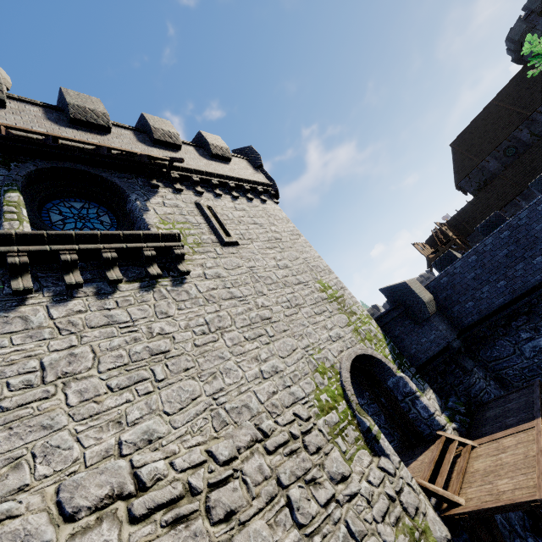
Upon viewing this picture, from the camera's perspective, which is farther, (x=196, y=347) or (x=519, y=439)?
(x=519, y=439)

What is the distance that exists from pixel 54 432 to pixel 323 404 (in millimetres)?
6067

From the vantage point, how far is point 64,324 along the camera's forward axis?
18.5 ft

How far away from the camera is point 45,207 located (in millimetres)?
8375

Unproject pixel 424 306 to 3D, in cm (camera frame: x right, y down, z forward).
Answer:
(674, 154, 1189)

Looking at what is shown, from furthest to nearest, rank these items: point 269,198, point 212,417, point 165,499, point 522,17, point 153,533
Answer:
1. point 522,17
2. point 269,198
3. point 212,417
4. point 165,499
5. point 153,533

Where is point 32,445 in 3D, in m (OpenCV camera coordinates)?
(-3.74, 2.73, 4.25)

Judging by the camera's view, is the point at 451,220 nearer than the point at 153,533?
No

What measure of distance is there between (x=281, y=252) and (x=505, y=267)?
31.4 ft

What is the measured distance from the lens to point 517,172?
29.9 m

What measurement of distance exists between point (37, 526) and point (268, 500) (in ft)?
11.4

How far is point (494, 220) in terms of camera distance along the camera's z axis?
14961 mm

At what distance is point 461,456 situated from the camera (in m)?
8.23

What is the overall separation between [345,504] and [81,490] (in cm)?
495

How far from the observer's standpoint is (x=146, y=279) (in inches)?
292

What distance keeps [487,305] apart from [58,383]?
1536 cm

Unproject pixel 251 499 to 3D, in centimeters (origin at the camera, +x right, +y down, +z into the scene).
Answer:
(-36, 411, 488)

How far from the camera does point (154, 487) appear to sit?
432 centimetres

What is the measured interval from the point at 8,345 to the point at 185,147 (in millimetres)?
11329

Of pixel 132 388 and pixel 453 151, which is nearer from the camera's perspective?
pixel 132 388

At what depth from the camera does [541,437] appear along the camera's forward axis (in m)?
6.91

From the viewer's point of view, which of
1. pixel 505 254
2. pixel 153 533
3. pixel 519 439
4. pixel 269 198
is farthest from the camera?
pixel 269 198

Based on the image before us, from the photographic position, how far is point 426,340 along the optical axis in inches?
468
